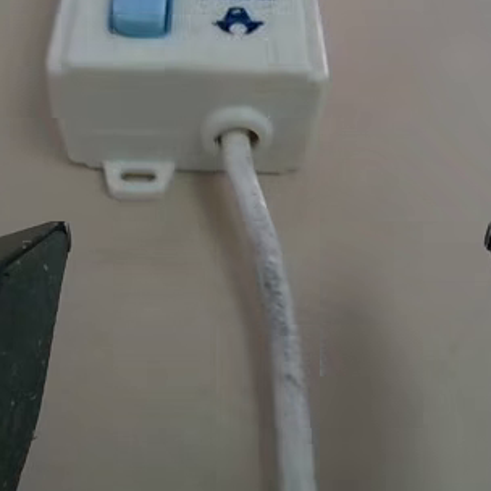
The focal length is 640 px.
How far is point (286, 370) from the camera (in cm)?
11.5
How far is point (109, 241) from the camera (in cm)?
14.0
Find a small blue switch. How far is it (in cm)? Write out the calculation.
Pixel: (138, 5)
Opposite edges: (111, 0), (172, 6)
Apparent size = sqrt((172 - 111)^2 + (6 - 0)^2) = 61 px
True size ≈ 1.2 cm
Distance from the camera = focal length * true size / apparent size = 640 * 1.2 / 61 = 12.6 cm
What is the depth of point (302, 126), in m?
0.133
